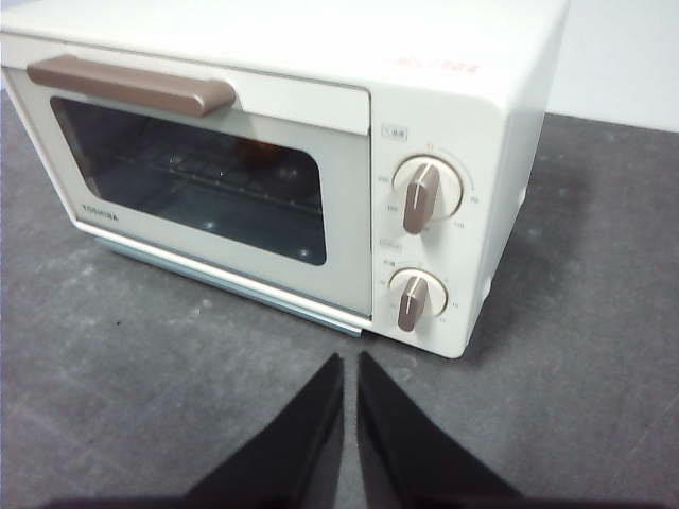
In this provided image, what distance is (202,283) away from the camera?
421 mm

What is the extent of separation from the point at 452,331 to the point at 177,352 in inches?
8.10

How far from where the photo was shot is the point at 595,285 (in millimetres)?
405

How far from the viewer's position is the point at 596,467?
0.945 feet

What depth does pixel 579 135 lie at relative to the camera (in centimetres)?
61.0

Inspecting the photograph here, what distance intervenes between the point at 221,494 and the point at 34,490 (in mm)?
298

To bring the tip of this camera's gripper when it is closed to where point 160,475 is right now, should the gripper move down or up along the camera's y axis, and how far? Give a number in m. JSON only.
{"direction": "down", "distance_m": 0.105}

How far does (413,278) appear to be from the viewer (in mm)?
283

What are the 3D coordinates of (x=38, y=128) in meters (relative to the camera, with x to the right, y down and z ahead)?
(-0.238, -0.096, 0.370)

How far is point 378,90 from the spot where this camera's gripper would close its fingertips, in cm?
14.7

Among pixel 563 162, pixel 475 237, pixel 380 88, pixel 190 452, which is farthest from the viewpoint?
pixel 563 162

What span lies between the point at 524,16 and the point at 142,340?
34.9cm

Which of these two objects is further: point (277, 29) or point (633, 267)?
point (633, 267)

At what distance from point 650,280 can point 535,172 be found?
18.6 cm

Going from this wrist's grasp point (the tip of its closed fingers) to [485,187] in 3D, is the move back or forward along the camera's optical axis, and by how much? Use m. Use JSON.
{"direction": "forward", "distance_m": 0.106}

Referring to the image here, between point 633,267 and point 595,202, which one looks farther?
point 595,202

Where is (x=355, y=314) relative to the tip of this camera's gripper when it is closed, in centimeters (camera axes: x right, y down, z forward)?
(0.5, 1.4, 21.7)

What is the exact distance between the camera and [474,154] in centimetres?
22.1

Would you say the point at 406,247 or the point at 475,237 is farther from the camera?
the point at 406,247

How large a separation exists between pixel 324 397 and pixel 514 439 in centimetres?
25.1

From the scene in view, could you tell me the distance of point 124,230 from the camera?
1.353ft

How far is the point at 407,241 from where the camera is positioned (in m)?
0.272

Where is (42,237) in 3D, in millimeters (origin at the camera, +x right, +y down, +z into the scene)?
(-303, -16, 477)

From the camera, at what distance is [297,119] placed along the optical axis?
0.836 ft

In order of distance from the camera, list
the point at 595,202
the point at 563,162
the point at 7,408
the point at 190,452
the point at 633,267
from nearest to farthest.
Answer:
1. the point at 190,452
2. the point at 7,408
3. the point at 633,267
4. the point at 595,202
5. the point at 563,162

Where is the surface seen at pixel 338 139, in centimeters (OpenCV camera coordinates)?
(-0.5, -6.0, 25.3)

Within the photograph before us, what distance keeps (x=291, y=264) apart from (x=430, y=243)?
0.380 ft
